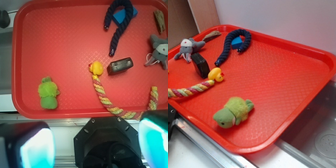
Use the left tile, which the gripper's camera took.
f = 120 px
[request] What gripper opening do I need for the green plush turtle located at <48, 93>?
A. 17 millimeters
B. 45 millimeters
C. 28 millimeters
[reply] B. 45 millimeters
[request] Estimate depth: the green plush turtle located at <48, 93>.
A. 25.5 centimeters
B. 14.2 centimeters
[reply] A. 25.5 centimeters
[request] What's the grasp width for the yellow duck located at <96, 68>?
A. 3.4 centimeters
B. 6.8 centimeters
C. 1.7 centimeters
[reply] A. 3.4 centimeters
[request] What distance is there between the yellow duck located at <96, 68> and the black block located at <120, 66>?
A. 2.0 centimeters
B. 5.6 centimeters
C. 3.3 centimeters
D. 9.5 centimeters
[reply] B. 5.6 centimeters
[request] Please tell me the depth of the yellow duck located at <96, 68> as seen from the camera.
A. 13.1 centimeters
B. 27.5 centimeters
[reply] B. 27.5 centimeters
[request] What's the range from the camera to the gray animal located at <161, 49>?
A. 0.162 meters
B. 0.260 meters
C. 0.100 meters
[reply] B. 0.260 meters
